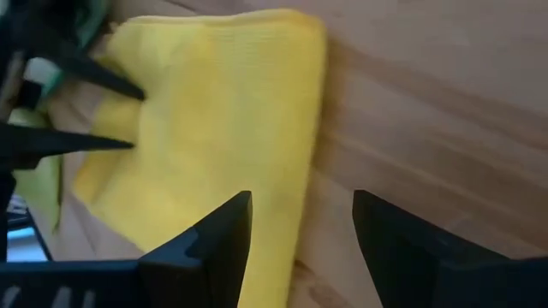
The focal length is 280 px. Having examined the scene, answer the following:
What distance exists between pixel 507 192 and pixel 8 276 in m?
0.122

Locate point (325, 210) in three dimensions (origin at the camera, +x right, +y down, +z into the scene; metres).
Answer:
(0.022, 0.026, 0.129)

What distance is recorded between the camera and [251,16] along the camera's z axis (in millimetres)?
134

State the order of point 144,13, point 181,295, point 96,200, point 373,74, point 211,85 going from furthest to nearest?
point 96,200, point 144,13, point 211,85, point 373,74, point 181,295

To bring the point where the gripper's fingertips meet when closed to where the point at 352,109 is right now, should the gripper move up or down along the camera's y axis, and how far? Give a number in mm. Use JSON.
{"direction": "up", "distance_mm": 37}

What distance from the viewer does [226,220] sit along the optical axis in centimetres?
7.8

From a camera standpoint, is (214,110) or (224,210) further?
(214,110)

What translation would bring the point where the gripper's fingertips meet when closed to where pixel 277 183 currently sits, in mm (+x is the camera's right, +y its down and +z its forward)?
(-11, -4, 25)

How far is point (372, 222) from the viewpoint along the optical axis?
0.287 feet

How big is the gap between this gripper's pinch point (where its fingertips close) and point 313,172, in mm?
25

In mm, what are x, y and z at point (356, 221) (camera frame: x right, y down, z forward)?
(28, 24, 101)

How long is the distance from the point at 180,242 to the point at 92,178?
9.19 inches

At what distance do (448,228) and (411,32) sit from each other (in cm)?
7.4

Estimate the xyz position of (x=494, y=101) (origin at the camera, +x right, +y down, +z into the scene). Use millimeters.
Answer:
(71, -17, 90)

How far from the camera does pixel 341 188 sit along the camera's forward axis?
0.406 feet

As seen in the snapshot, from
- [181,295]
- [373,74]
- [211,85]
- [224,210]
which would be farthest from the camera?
[211,85]

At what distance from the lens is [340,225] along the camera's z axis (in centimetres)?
12.5

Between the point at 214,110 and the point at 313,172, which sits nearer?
the point at 313,172

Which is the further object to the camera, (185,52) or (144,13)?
(144,13)

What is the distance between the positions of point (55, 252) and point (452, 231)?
0.461 m

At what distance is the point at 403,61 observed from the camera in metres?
0.106

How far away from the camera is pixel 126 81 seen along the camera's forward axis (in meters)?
0.186

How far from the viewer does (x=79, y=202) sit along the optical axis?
30.4 centimetres

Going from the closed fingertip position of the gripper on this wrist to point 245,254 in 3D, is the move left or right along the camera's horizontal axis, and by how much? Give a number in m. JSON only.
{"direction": "left", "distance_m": 0.022}

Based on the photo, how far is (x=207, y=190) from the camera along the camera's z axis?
16.3 centimetres

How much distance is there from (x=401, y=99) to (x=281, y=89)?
52 mm

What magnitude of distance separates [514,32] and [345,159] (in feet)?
0.230
